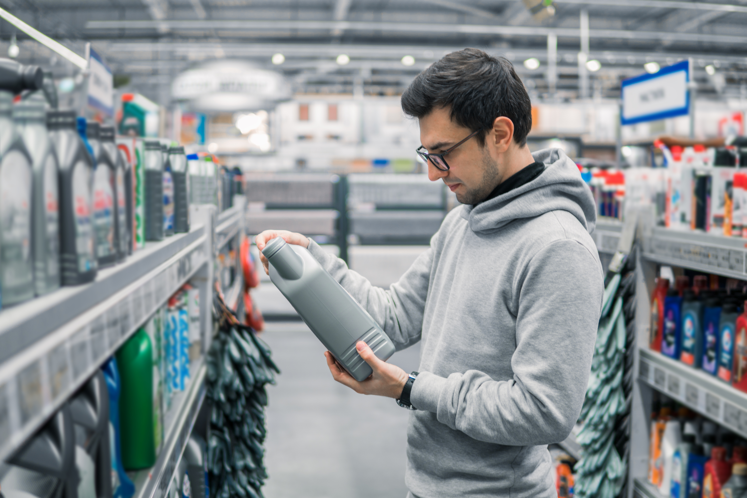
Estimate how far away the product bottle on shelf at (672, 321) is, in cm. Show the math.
Opposite edges: (675, 292), (671, 357)
Actual span ≈ 26.0 cm
Apparent span = √((675 − 671)² + (357 − 292)²) = 65 px
Focal length ≈ 590 px
Distance from the camera = focal length × actual span / apparent span = 590 × 26.0 / 65 = 236.0 cm
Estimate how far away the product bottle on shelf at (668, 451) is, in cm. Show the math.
Opposite edges: (676, 419), (660, 493)
Actual span ≈ 30.6 cm
Apparent span = √((676 − 660)² + (493 − 419)²) = 76 px
Distance from the camera = focal length × actual span / apparent span = 590 × 30.6 / 76 = 237.6 cm
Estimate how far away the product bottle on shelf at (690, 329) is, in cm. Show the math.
Opposite edges: (692, 291), (690, 365)
Actual span ≈ 28.2 cm
Apparent span = √((692 − 690)² + (365 − 291)²) = 74 px
Distance from the camera = focal length × actual span / apparent span = 590 × 28.2 / 74 = 224.8 cm
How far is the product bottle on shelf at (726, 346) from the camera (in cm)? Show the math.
Opposite edges: (731, 302), (721, 378)
Actual span ≈ 26.8 cm
Apparent span = √((731 − 721)² + (378 − 302)²) = 77 px
Distance from the camera = focal length × actual span / apparent span = 590 × 26.8 / 77 = 205.4 cm
